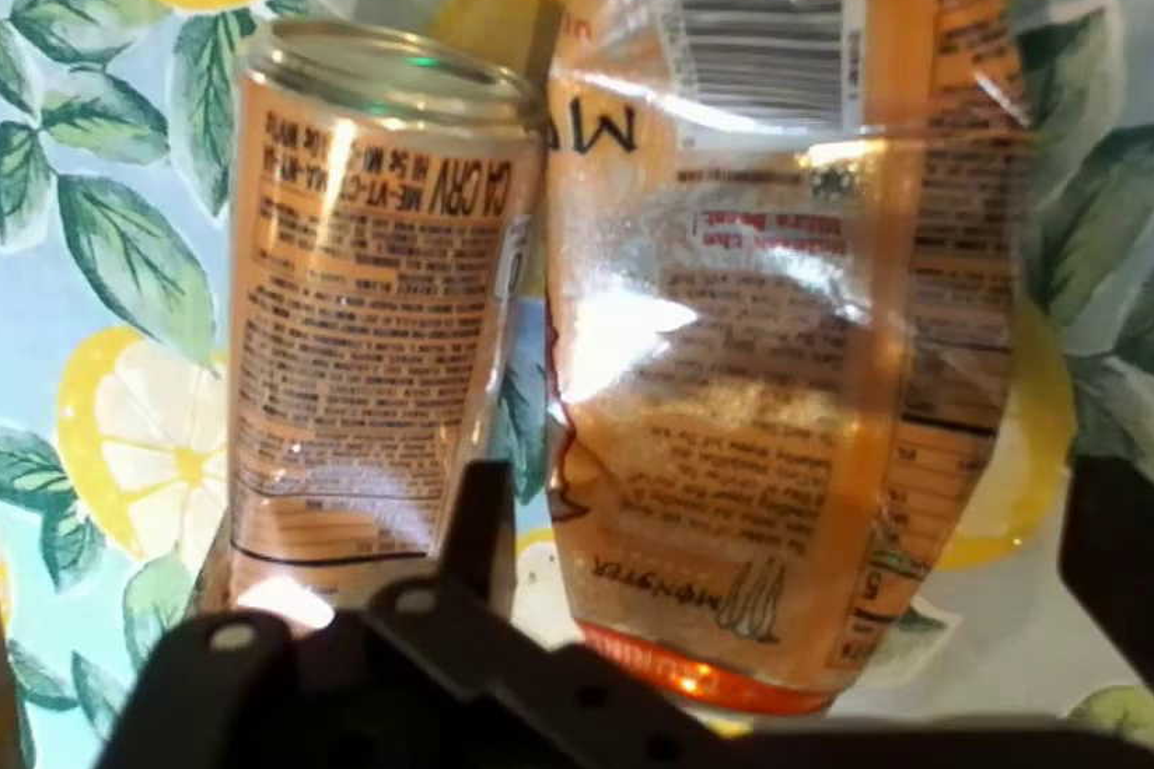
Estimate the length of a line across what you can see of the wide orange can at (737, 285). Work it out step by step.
True span ≈ 8.0 cm
Edges: (546, 285), (1016, 285)
Span in pixels = 1016 - 546 = 470 px
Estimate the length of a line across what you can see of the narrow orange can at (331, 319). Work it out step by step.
True span ≈ 4.9 cm
Edges: (230, 312), (505, 332)
Span in pixels = √((505 - 230)² + (332 - 312)²) = 276 px
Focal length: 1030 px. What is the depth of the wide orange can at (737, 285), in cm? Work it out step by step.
Depth = focal length × true span / span in pixels = 1030 × 8.0 / 470 = 17.5 cm
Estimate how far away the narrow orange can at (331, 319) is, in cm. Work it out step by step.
Depth = focal length × true span / span in pixels = 1030 × 4.9 / 276 = 18.3 cm
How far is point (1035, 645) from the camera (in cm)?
21.3
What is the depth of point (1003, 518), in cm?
20.7
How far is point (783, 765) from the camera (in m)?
0.084
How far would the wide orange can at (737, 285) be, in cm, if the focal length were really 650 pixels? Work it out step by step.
Depth = focal length × true span / span in pixels = 650 × 8.0 / 470 = 11.1 cm
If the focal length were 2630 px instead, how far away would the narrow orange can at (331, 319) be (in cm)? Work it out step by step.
Depth = focal length × true span / span in pixels = 2630 × 4.9 / 276 = 46.7 cm
